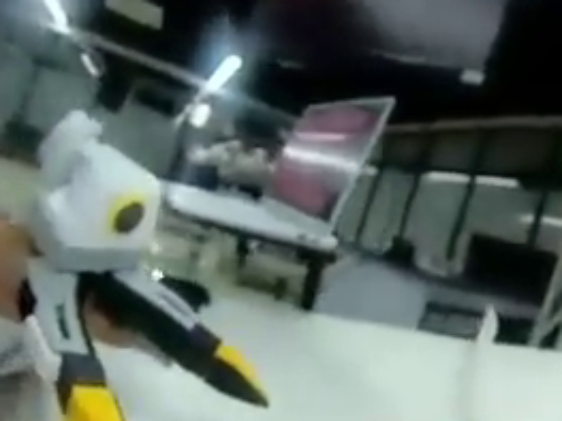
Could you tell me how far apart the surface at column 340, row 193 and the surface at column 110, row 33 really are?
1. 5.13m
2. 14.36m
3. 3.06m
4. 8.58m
1.
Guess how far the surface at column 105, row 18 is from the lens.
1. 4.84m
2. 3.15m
1.
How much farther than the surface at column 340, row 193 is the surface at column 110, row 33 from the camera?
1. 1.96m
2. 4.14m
2.
